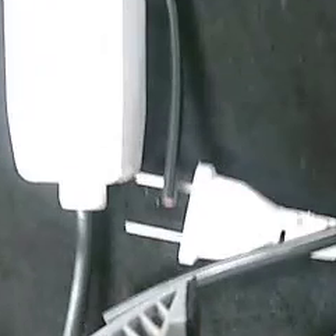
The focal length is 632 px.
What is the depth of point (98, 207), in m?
0.160
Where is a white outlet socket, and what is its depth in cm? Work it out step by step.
Position in the image: (75, 74)
Edge pixels: (6, 87), (145, 87)
Size in pixels = 145 - 6 = 139 px
Real size ≈ 3.3 cm
Distance = focal length · real size / size in pixels = 632 · 3.3 / 139 = 15.0 cm
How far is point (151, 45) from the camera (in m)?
0.164
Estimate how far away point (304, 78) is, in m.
0.157
